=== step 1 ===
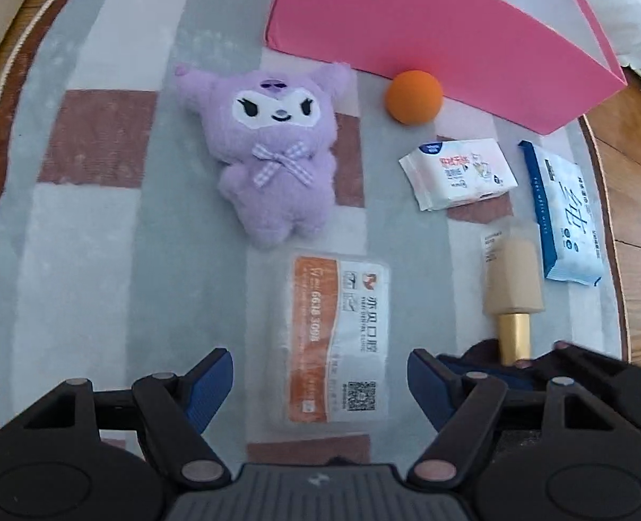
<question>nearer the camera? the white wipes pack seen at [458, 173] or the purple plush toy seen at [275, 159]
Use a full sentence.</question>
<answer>Of the two, the white wipes pack seen at [458, 173] and the purple plush toy seen at [275, 159], the one nearest the camera is the purple plush toy.</answer>
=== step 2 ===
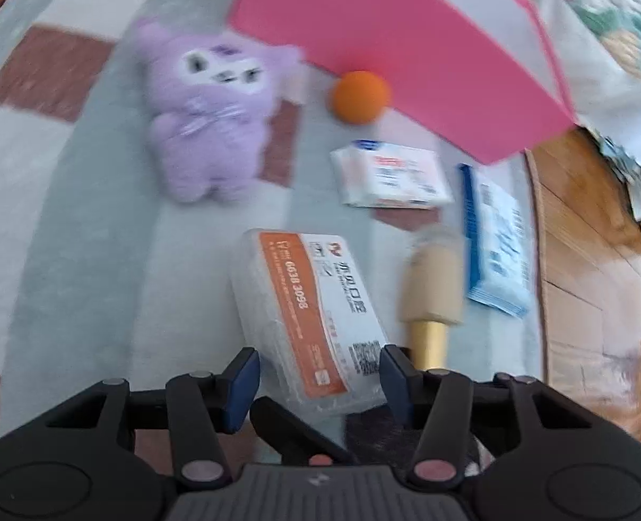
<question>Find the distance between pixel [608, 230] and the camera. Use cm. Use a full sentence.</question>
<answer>From where the picture was taken, pixel [608, 230] is about 59.7 cm away.</answer>
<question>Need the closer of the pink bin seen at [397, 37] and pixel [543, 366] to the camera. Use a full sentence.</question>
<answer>Between pixel [543, 366] and the pink bin seen at [397, 37], the nearer to the camera turns out to be the pink bin seen at [397, 37].</answer>
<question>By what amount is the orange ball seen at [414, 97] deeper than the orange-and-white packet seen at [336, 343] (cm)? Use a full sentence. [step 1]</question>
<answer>From the camera, the orange ball seen at [414, 97] is more distant than the orange-and-white packet seen at [336, 343] by 6.1 cm.</answer>
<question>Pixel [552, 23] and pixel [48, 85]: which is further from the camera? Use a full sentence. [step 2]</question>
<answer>When pixel [552, 23] and pixel [48, 85] are compared by camera distance, the farther is pixel [552, 23].</answer>
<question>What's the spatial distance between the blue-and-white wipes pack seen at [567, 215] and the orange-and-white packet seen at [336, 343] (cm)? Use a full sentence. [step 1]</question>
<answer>The real-world distance between the blue-and-white wipes pack seen at [567, 215] and the orange-and-white packet seen at [336, 343] is approximately 23.8 cm.</answer>
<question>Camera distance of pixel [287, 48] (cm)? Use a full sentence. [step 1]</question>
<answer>Pixel [287, 48] sits 25.5 cm from the camera.</answer>
